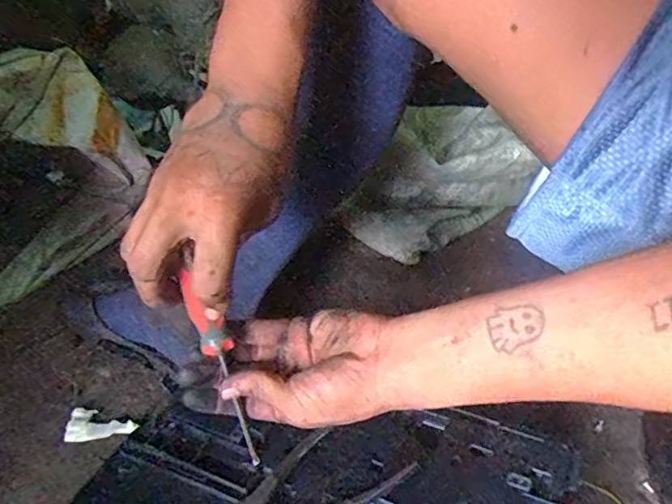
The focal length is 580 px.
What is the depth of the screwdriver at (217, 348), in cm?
39.1
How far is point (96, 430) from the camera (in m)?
0.59
